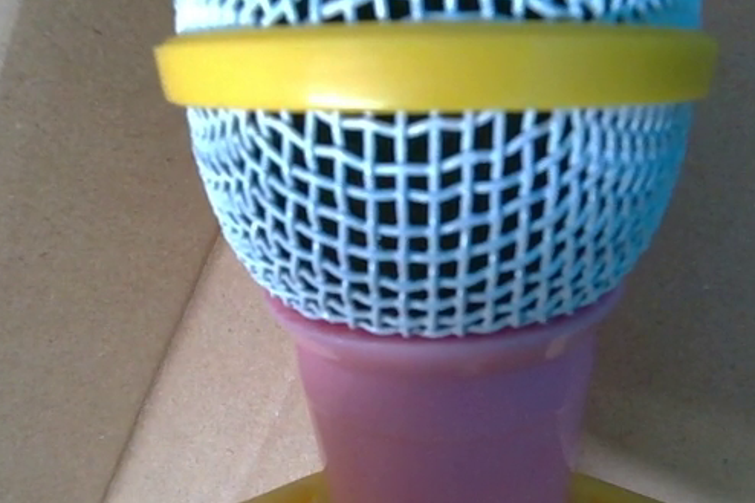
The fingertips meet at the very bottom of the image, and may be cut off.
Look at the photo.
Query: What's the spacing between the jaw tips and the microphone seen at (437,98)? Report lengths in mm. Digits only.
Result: 68
